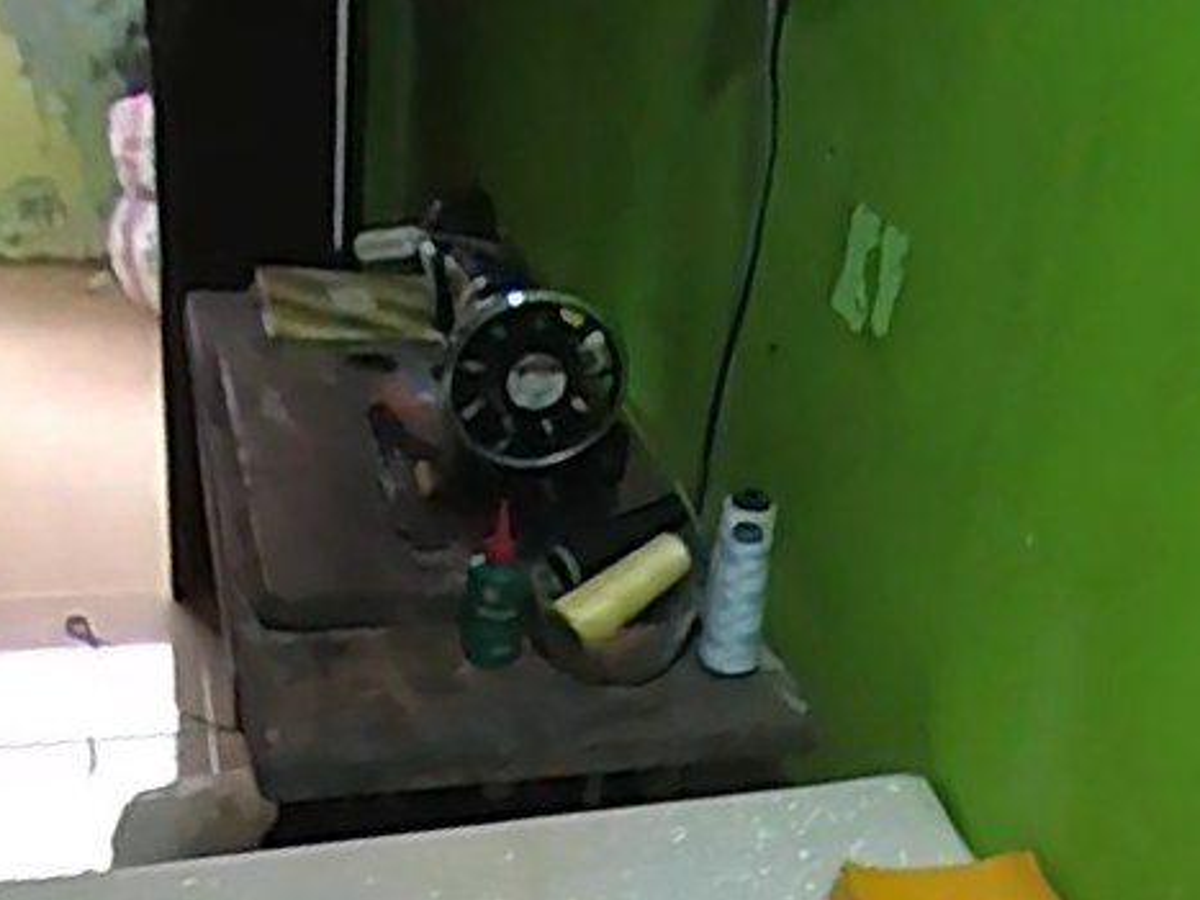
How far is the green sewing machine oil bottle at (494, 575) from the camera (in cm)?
110.3
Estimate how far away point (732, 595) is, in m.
1.121
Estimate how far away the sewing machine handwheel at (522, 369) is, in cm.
115.3
